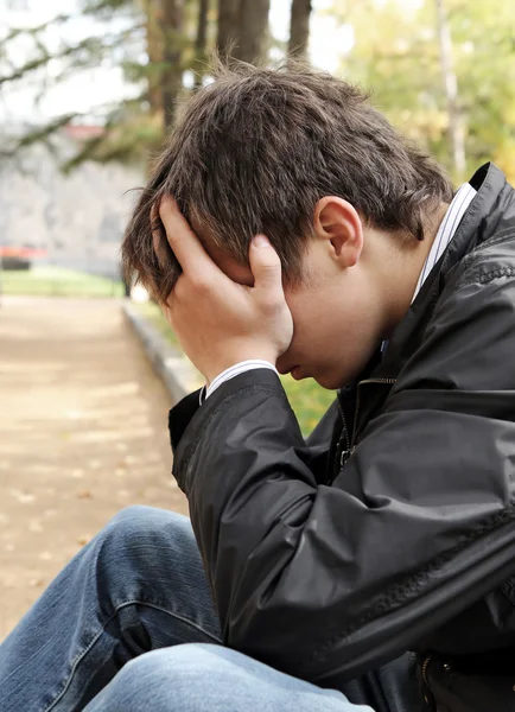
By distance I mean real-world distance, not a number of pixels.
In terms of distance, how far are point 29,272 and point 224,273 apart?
30573 mm

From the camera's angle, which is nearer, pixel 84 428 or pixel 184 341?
pixel 184 341

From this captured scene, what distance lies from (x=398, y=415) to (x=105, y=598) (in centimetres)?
74

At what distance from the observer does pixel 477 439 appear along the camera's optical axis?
1252 millimetres

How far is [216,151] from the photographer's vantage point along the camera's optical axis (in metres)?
1.61

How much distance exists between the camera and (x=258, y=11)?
8.41 m

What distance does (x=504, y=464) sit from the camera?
4.02 ft

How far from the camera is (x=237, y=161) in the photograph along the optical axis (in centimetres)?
159

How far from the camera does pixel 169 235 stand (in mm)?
1647

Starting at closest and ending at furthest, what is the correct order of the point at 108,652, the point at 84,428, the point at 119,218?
the point at 108,652
the point at 84,428
the point at 119,218

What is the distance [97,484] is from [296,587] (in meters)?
4.07

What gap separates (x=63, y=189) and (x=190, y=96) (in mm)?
38183

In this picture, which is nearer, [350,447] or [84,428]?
[350,447]

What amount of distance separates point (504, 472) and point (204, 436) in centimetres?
49

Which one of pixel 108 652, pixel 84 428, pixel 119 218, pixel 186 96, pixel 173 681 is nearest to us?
pixel 173 681

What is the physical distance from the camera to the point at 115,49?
53.7 feet

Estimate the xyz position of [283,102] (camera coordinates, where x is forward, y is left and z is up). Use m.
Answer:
(1.64, -0.05, 0.46)

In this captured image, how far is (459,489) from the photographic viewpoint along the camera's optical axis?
1234mm

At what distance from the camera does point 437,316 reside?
1409 millimetres

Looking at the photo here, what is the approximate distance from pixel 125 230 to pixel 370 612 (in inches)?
37.6

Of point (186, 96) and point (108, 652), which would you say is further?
point (186, 96)

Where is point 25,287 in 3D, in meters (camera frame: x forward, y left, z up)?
(26.23, 6.75, 1.99)

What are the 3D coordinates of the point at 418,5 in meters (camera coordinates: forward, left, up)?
(20.78, -3.71, 8.08)
